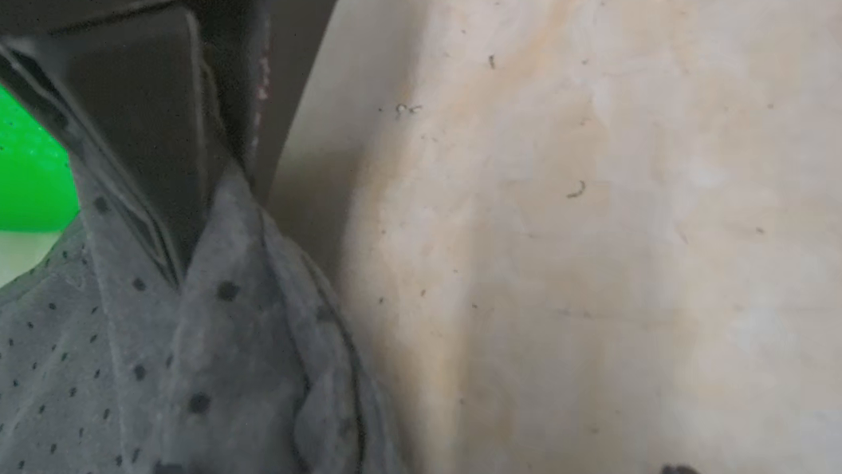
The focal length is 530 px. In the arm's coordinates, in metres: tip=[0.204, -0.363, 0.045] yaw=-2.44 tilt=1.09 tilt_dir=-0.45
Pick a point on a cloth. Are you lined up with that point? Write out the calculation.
Cloth: pixel (251, 419)
Spot straight below the gripper: (499, 468)
Error right in the picture ≈ -0.019 m
Error up in the picture ≈ 0.008 m
Picture right, in the arm's axes = (cos(yaw), sin(yaw)) = (cos(-2.44), sin(-2.44)) = (-0.764, -0.645)
Picture up, in the arm's axes = (-sin(yaw), cos(yaw)) = (0.645, -0.764)
Move = error right × picture right + error up × picture up = -0.019 × (-0.764, -0.645) + 0.008 × (0.645, -0.764) = (0.020, 0.006) m
New position = tip + move = (0.204, -0.363) + (0.020, 0.006) = (0.224, -0.357) m
Distance to move = √(0.020² + 0.006²) = 0.021 m
Lined up (within 0.02 m)? 0.021 ≥ 0.02, so no
